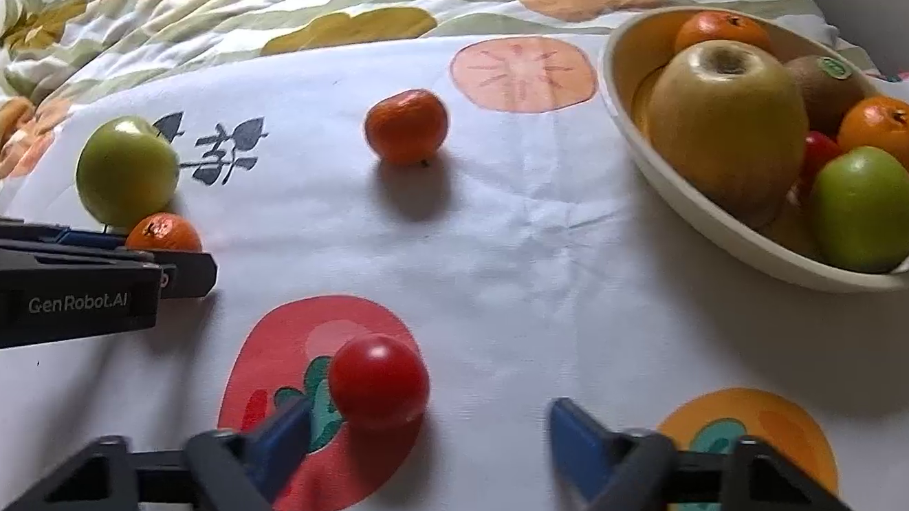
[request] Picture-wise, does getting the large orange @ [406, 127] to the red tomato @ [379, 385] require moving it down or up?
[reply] Down
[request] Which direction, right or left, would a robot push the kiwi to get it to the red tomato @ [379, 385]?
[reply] Left
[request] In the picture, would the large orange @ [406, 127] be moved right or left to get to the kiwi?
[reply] Right
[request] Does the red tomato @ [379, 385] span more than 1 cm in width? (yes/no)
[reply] Yes
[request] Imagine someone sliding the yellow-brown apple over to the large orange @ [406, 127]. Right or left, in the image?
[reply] Left
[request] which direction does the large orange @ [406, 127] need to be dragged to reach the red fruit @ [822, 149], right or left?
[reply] Right
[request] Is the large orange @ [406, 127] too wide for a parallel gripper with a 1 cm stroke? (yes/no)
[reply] Yes
